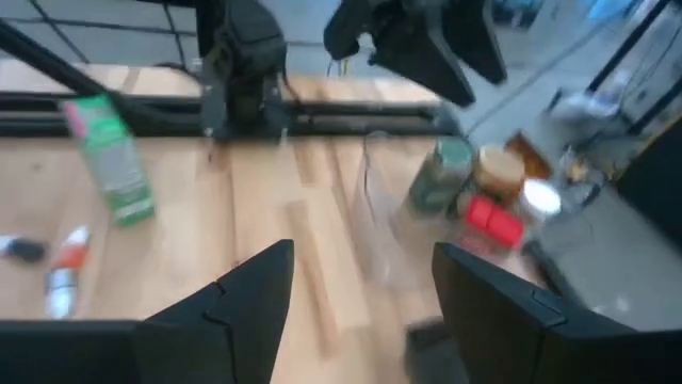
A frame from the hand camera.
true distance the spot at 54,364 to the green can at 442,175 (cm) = 42
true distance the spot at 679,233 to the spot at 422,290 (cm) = 226
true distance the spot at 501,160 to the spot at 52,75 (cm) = 54
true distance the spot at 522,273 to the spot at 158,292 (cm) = 44
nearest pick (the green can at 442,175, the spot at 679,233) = green can at 442,175
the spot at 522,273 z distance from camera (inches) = 18
